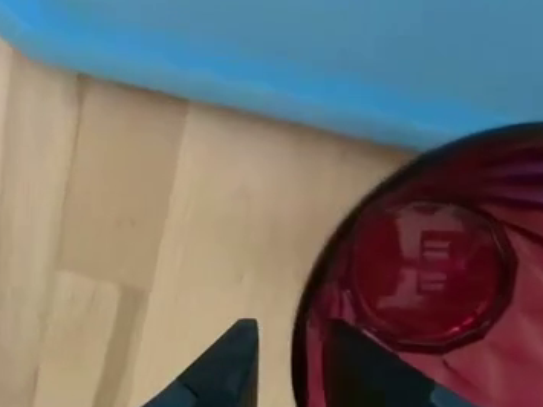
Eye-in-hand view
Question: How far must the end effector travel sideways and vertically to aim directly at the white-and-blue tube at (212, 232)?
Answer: Not in the image

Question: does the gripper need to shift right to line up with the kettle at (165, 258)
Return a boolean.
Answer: Not in this picture

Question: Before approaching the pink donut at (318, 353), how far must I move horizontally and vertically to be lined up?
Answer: Not in view

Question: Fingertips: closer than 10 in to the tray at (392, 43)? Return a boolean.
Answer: True

